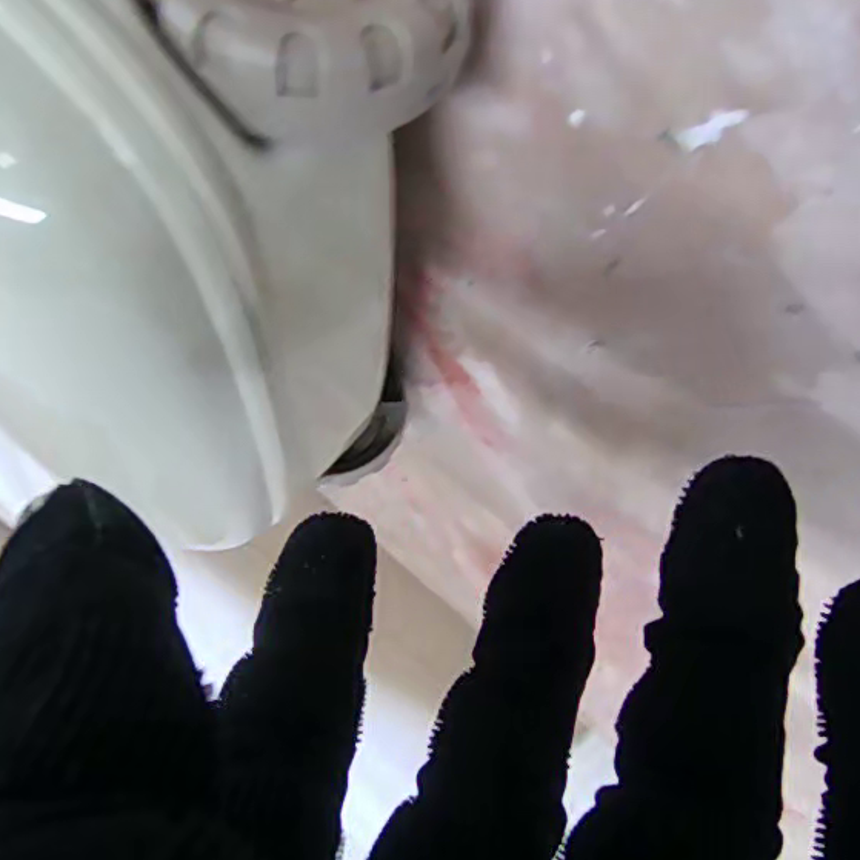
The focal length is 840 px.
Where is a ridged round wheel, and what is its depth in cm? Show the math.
Position in the image: (314, 20)
Endpoints: (168, 37), (471, 37)
Apparent size = 471 - 168 = 303 px
Real size ≈ 5.2 cm
Distance = focal length * real size / apparent size = 840 * 5.2 / 303 = 14.4 cm
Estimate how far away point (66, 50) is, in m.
0.126
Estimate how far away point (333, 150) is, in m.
0.153
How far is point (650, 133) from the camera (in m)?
0.151
